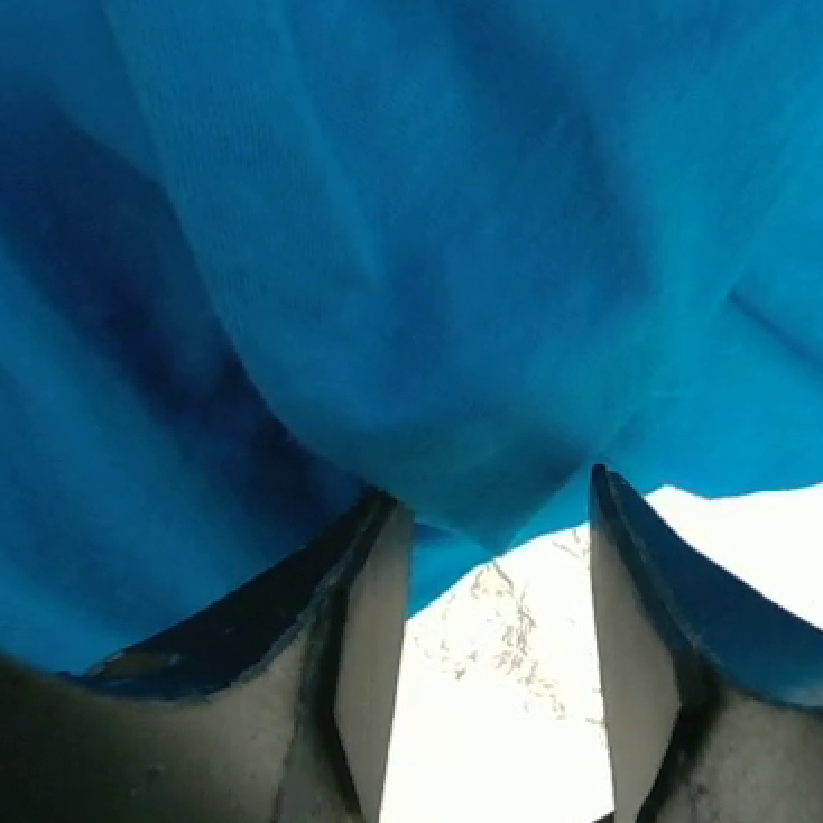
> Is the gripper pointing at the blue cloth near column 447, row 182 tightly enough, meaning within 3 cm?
no
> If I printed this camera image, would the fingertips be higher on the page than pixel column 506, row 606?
Yes.
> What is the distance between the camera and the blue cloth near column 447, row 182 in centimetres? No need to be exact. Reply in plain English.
The blue cloth near column 447, row 182 sits about 13 cm away.
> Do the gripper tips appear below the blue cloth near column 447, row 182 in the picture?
Yes.
